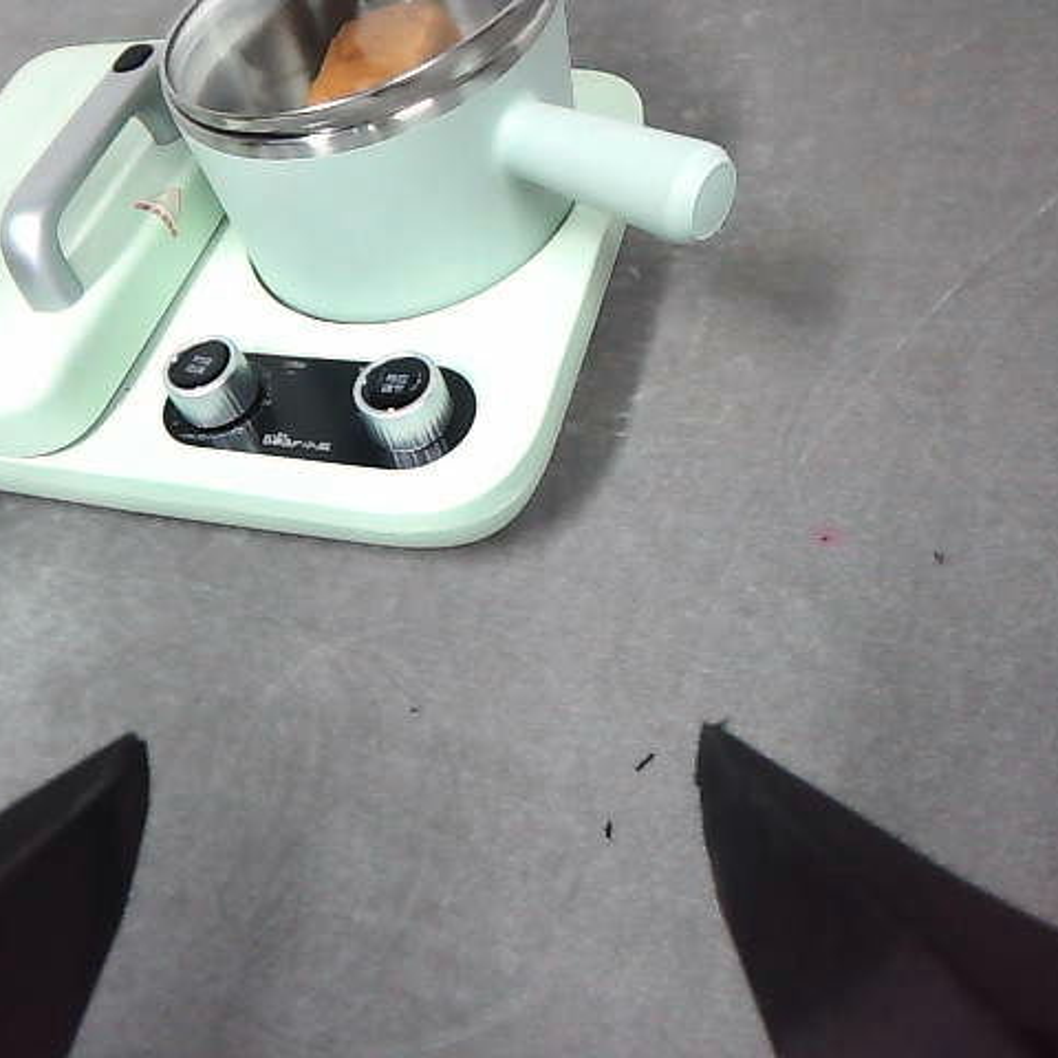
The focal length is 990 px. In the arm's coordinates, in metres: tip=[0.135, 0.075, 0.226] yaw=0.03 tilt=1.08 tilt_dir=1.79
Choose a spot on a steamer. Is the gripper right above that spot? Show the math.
Steamer: pixel (382, 210)
Where the gripper would land: below the picture
Gap right in the picture ≈ -0.045 m
Gap up in the picture ≈ 0.259 m
Picture right, in the arm's axes = (cos(yaw), sin(yaw)) = (cos(0.03), sin(0.03)) = (1.000, 0.030)
Picture up, in the arm's axes = (-sin(yaw), cos(yaw)) = (-0.030, 1.000)
Move = gap right × picture right + gap up × picture up = -0.045 × (1.000, 0.030) + 0.259 × (-0.030, 1.000) = (-0.053, 0.258) m
Target = tip + move = (0.135, 0.075) + (-0.053, 0.258) = (0.082, 0.333) m
Length of the move = √((-0.053)² + 0.258²) = 0.263 m
Lined up (within 0.02 m)? 0.263 ≥ 0.02, so no
